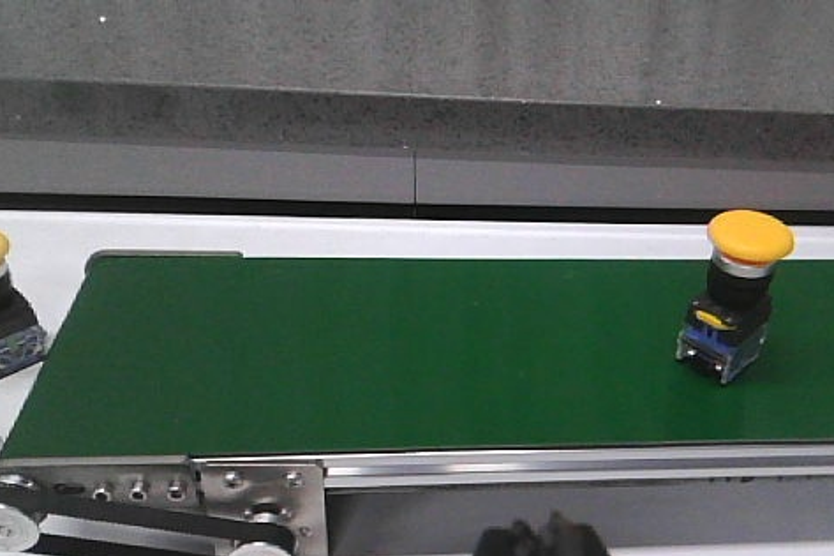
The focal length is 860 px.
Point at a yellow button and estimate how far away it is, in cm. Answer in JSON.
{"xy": [748, 237], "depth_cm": 38.7}
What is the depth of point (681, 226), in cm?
66.6
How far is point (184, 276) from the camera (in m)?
0.451
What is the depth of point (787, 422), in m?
0.401
